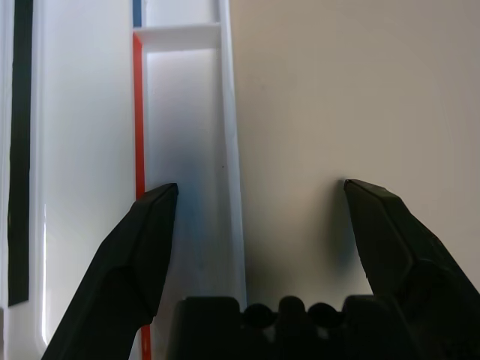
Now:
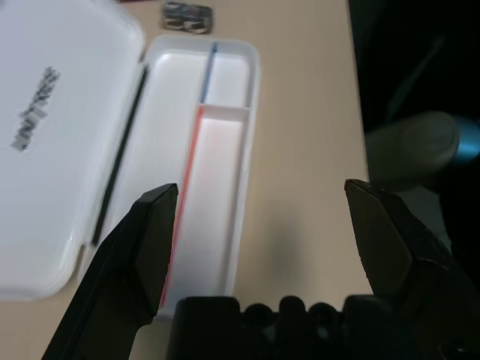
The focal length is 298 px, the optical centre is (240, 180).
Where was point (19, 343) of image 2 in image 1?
out of view
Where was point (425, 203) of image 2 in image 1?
out of view
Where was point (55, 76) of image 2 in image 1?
out of view
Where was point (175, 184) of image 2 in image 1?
on the gripper
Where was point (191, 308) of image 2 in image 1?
on the gripper
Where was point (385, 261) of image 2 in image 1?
on the gripper
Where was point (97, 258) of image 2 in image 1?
on the gripper
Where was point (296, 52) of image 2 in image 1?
out of view
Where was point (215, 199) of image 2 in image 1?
hidden
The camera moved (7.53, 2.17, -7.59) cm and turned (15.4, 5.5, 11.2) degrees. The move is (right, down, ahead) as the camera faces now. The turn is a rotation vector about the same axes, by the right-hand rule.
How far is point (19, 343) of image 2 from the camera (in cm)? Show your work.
Match in image 1: out of view, so can't triangulate
Depth by eye ~ 16.1 cm
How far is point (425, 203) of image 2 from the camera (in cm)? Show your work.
Match in image 1: out of view, so can't triangulate
Depth by eye ~ 39.2 cm
